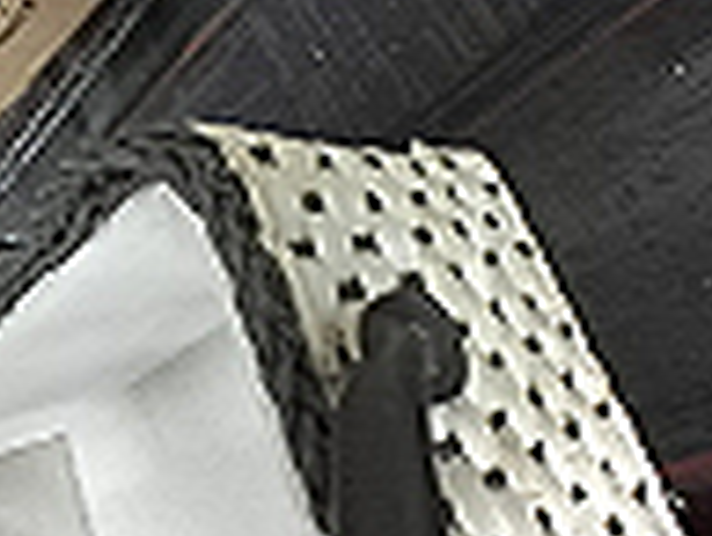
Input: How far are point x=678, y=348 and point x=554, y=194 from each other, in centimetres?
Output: 15.9 cm
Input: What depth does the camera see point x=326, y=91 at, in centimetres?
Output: 70.1 cm
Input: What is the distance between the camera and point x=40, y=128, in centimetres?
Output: 63.2 cm
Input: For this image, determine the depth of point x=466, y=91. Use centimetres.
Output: 63.0 cm
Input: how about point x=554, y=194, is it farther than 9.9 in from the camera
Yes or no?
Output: yes
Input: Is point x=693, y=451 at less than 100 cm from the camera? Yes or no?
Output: yes
